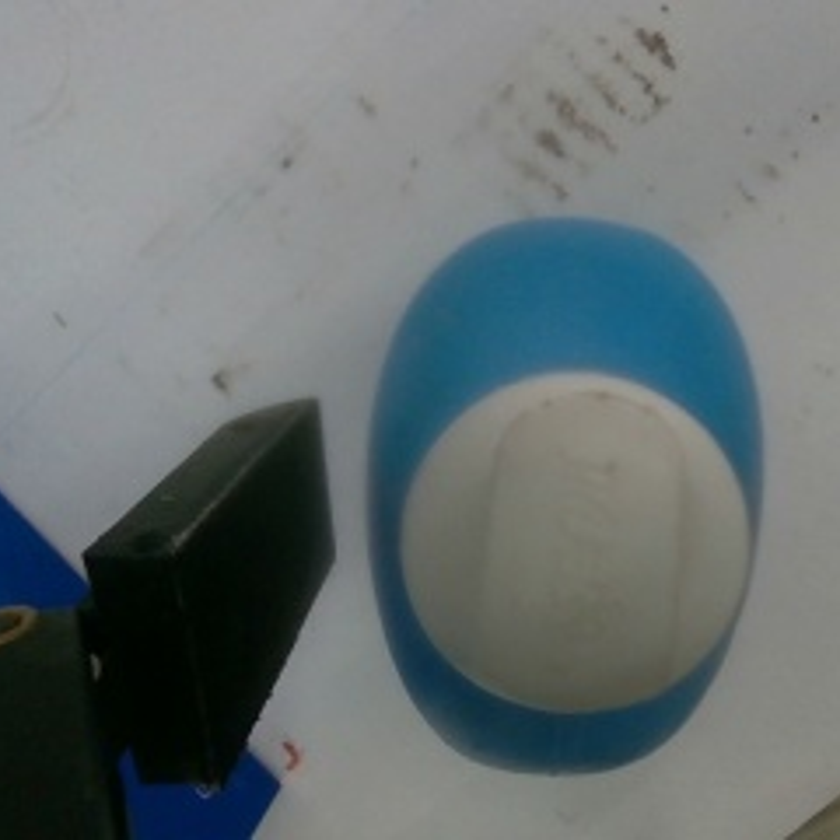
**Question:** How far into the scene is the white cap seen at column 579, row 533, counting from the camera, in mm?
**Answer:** Roughly 61 millimetres

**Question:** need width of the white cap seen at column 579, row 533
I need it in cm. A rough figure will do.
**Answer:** Roughly 3 centimetres

